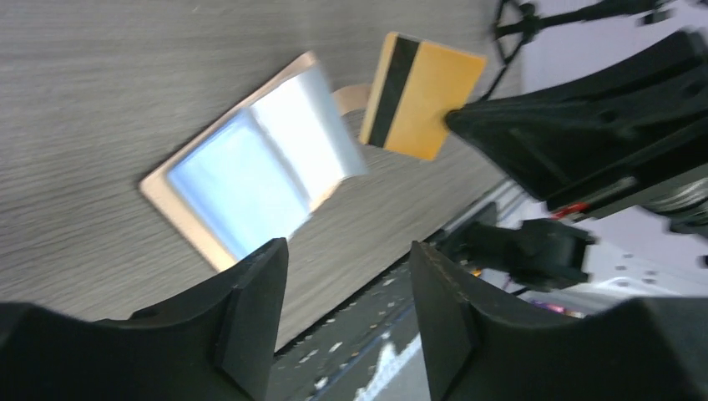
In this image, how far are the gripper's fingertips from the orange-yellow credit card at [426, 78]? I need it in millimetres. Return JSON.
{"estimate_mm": 108}

